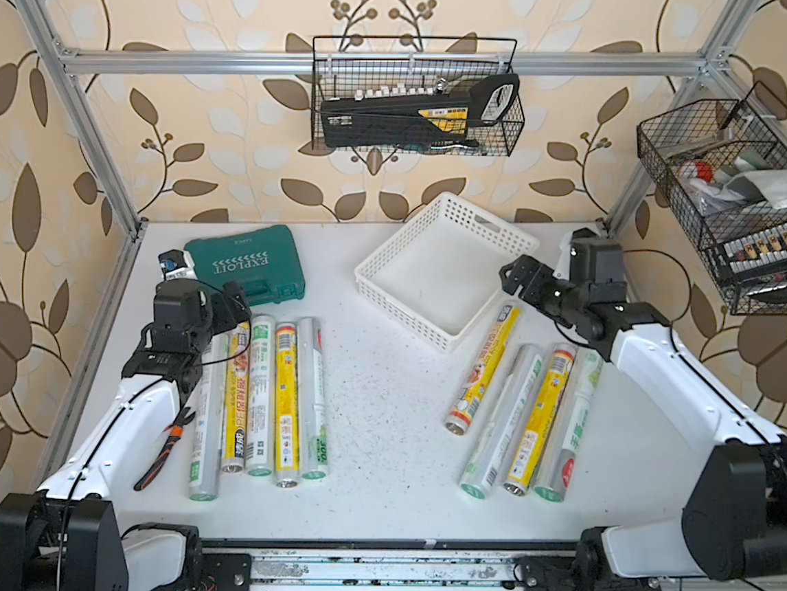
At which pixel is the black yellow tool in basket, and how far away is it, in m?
(448, 112), 0.823 m
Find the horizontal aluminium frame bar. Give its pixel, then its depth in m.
(70, 62), 0.929 m
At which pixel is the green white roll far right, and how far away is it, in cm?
(568, 427), 86.5 cm
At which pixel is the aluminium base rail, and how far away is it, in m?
(279, 583), 0.763 m
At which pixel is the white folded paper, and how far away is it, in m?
(781, 189), 0.646 m
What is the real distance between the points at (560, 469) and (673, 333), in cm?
35.0
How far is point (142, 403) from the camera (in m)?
0.549
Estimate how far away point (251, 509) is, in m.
0.845
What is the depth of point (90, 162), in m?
1.086
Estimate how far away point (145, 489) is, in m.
0.837
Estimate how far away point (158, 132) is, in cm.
106.8
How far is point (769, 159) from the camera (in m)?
0.770
